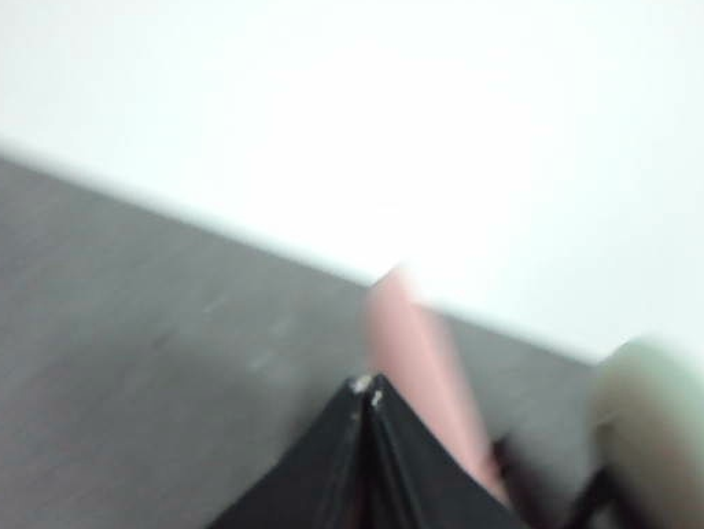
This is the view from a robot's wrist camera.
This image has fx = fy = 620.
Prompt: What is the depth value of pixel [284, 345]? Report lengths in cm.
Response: 56.2 cm, roughly.

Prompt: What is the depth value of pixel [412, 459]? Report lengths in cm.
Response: 8.9 cm, roughly.

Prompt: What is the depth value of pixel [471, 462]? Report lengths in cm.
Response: 22.1 cm, roughly.

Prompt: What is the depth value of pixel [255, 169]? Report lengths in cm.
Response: 73.1 cm, roughly.

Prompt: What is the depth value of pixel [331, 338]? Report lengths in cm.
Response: 61.8 cm, roughly.

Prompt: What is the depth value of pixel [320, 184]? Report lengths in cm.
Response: 74.6 cm, roughly.

